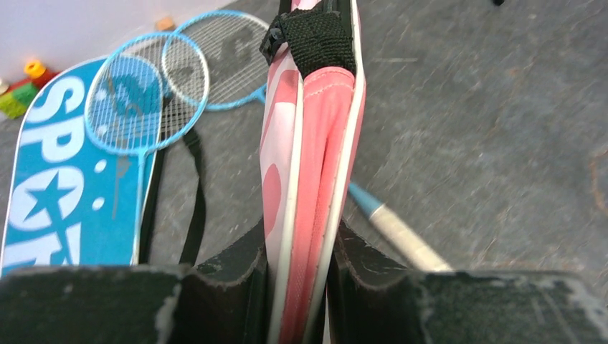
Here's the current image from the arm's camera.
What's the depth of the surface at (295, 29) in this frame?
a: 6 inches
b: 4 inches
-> b: 4 inches
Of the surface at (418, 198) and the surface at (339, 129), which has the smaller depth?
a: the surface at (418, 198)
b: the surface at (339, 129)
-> b: the surface at (339, 129)
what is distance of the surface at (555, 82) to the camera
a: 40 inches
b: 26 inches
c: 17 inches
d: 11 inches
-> c: 17 inches
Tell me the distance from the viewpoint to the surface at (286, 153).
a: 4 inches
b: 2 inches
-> a: 4 inches
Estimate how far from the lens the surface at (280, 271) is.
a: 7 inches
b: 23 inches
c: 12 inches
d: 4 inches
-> d: 4 inches
